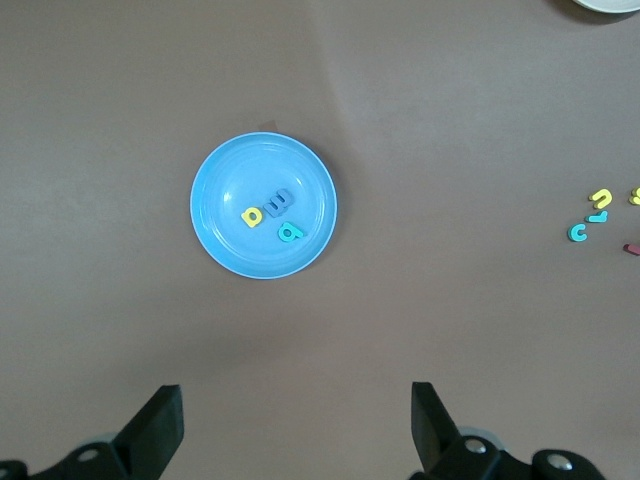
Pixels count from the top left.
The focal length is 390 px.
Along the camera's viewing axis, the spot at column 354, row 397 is 23.2 in out.
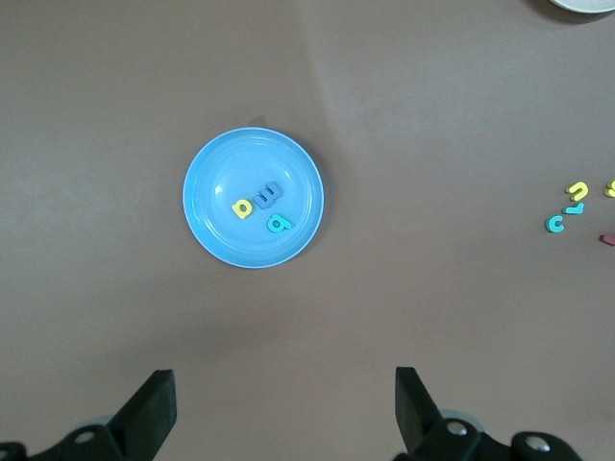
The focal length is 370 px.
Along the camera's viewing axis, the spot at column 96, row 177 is 21.3 in out.
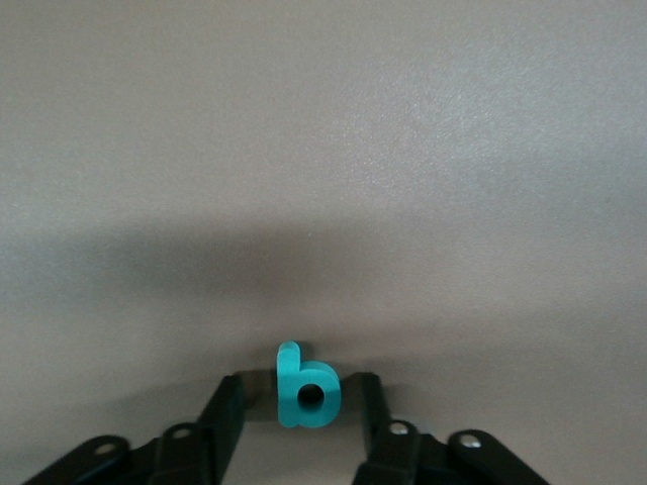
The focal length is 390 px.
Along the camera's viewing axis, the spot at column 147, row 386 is 6.1 in out.
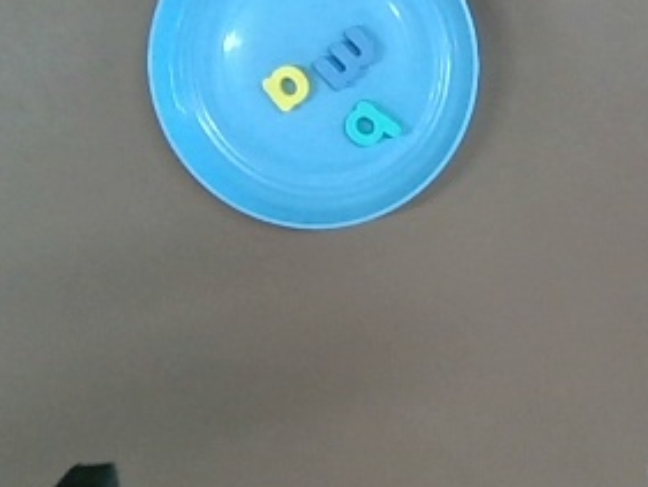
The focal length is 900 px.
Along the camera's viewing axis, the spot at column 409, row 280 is 22.8 in out.
